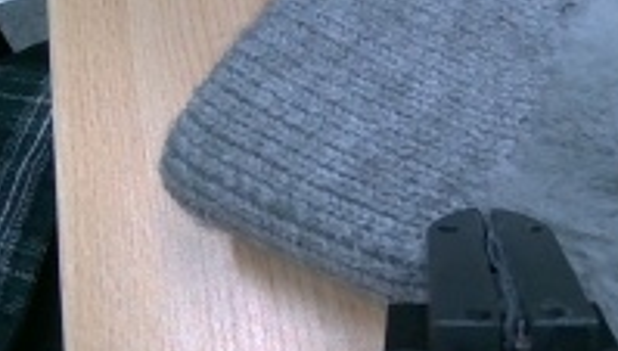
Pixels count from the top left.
Operator: Depth reading at point (x=88, y=240) (centimetres)? Number only.
Robot: 15.9
Operator: How much is the distance from point (x=116, y=159) to point (x=100, y=305) (centimetres)? Number only.
Robot: 3.7
Operator: Depth-wise, which is further back, point (x=116, y=159) or point (x=364, y=215)?
Robot: point (x=116, y=159)
Operator: Give me the range from the camera to point (x=100, y=305). (Unit: centimetres) Number only.
Robot: 15.0
Operator: camera to point (x=607, y=23) distance pls
(Unit: centimetres) Number only.
Robot: 12.4
Operator: Depth reading at point (x=523, y=197) (centimetres)? Number only.
Robot: 10.5
Operator: What's the as-the-crow-flies distance from point (x=364, y=215) to point (x=585, y=135) (centimetres)? Number only.
Robot: 3.9
